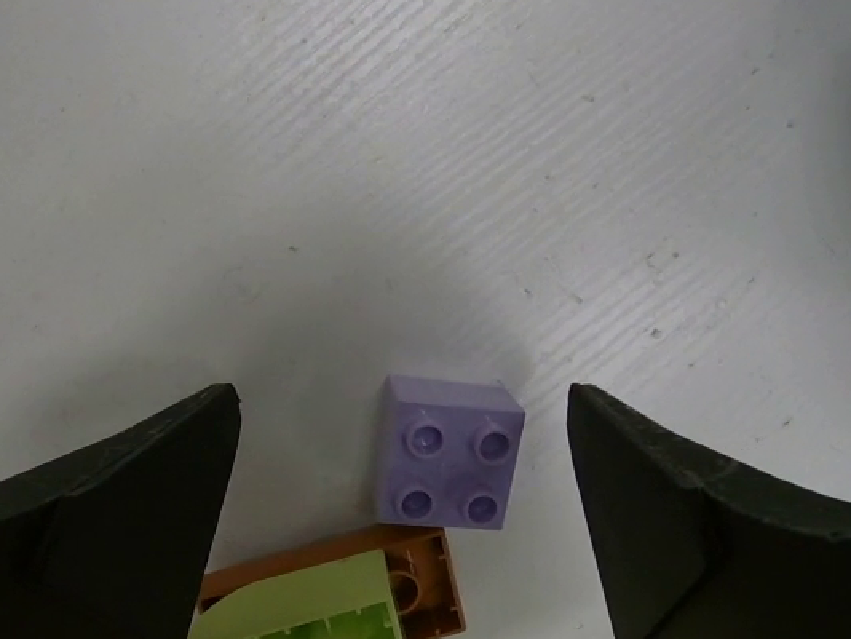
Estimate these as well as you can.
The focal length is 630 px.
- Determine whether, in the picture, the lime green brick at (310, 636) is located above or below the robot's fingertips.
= below
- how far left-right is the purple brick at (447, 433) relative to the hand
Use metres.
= right 0.012
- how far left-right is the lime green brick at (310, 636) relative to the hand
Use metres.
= left 0.020
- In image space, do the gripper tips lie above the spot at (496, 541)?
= yes
